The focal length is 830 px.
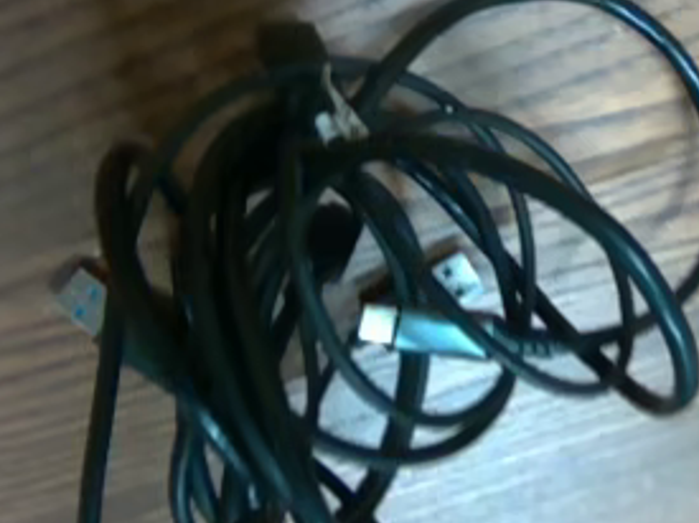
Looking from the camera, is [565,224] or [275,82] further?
[565,224]

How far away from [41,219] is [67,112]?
1.06 inches

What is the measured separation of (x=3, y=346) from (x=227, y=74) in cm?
8.9

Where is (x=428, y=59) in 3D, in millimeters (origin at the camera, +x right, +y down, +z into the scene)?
(19, -47, 194)

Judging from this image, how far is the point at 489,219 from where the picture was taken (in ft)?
0.656

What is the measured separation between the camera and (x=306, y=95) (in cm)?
15.8

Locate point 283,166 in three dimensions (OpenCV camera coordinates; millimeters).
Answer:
(-11, -17, 154)

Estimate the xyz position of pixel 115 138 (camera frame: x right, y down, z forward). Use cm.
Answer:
(-5.1, -2.8, 20.0)

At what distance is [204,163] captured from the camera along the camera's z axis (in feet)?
0.498

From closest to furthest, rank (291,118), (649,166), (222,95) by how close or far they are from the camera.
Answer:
(291,118) → (222,95) → (649,166)

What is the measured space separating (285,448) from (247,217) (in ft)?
0.152

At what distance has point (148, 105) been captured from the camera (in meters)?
0.198

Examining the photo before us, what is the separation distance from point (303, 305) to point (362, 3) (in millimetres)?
75

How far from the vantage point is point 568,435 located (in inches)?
9.62

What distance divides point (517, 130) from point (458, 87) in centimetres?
1.7

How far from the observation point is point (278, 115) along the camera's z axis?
15.9 cm

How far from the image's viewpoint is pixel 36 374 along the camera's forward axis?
22.7 centimetres

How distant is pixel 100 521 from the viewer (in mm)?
248

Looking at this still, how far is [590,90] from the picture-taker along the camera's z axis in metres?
0.198

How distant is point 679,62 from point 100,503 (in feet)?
0.629

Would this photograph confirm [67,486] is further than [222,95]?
Yes

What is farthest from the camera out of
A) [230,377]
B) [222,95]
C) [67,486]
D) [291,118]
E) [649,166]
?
[67,486]

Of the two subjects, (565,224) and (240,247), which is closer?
(240,247)
